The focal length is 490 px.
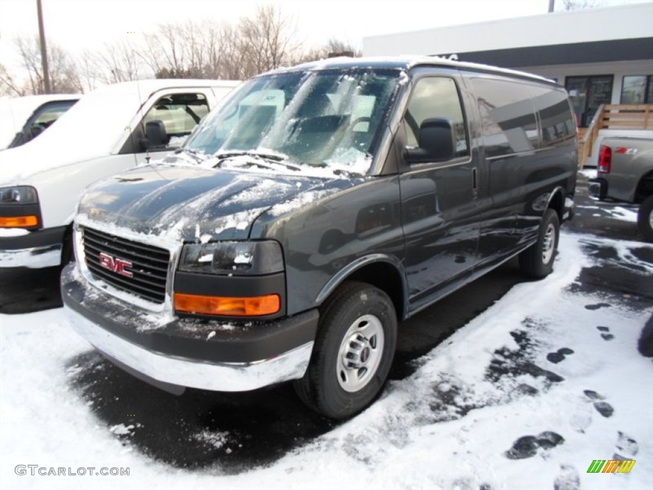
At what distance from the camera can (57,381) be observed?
3453 millimetres

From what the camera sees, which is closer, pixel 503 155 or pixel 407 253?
pixel 407 253

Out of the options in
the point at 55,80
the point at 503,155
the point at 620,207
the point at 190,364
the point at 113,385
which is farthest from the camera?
the point at 55,80

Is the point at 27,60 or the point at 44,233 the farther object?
the point at 27,60

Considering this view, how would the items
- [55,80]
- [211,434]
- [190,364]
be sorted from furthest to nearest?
[55,80]
[211,434]
[190,364]

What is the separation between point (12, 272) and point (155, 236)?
4533mm

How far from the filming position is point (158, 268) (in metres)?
2.55

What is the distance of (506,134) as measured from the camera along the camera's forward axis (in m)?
4.36

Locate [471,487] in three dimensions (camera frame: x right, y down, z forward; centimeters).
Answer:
(72, 121, 243)

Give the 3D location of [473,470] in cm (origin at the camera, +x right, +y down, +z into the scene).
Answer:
(77, 118, 254)

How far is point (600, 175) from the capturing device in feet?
25.6

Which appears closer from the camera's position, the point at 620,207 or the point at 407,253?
the point at 407,253

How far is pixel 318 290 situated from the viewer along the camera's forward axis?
8.50 ft

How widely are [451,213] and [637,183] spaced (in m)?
5.49

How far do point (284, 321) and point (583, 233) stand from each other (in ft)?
23.1

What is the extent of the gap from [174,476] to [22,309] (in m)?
3.16

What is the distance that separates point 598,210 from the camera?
9891 millimetres

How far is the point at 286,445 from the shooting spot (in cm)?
279

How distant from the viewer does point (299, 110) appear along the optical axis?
133 inches

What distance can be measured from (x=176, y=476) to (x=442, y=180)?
8.19 feet

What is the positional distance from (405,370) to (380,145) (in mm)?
1663

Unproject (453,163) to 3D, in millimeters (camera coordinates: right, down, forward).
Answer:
(934, -600, 3600)

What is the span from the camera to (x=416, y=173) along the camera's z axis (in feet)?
10.6
